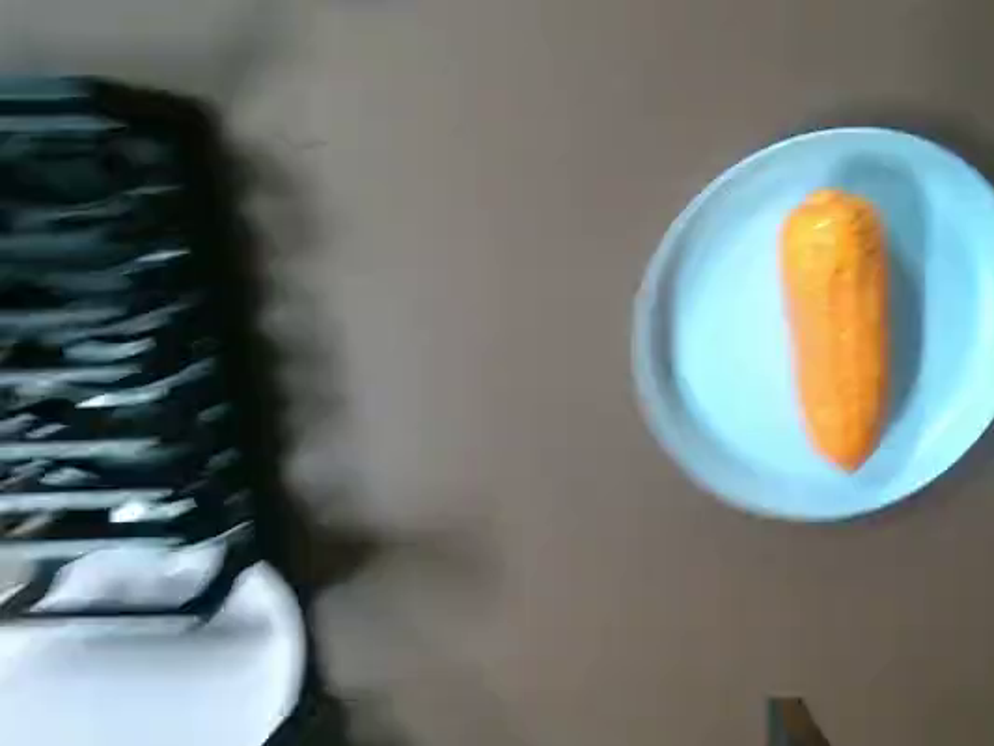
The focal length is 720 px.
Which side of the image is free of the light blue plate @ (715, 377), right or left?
left
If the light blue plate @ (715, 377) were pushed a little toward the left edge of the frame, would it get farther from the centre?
no
